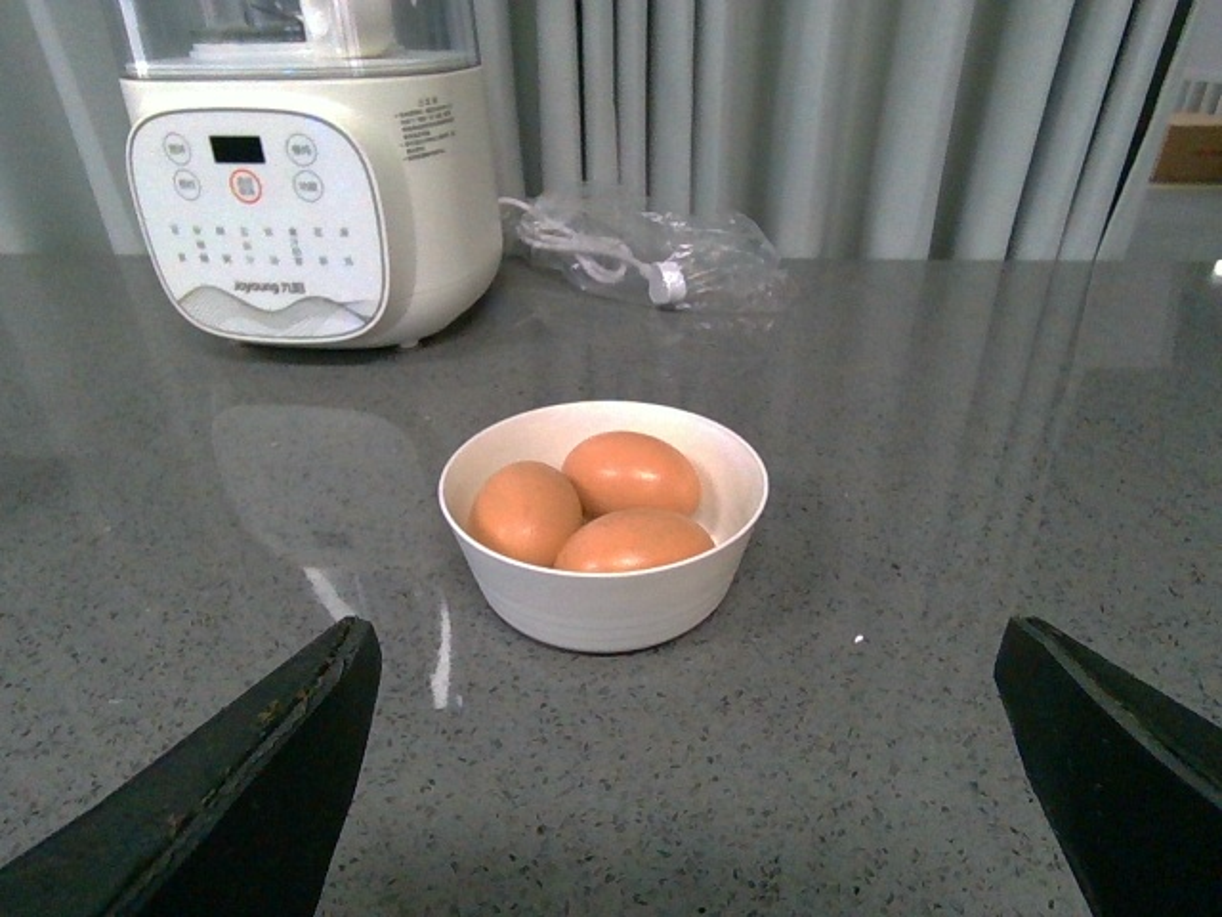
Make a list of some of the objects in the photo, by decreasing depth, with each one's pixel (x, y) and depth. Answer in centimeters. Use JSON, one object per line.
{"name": "clear plastic bag", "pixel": [606, 241], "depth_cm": 63.6}
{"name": "white power cord", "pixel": [606, 260], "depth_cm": 63.3}
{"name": "brown egg", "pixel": [610, 472], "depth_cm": 29.8}
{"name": "brown egg", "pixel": [527, 511], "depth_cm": 27.3}
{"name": "brown egg", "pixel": [619, 541], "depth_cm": 25.0}
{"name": "white bowl", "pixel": [600, 614], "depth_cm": 24.3}

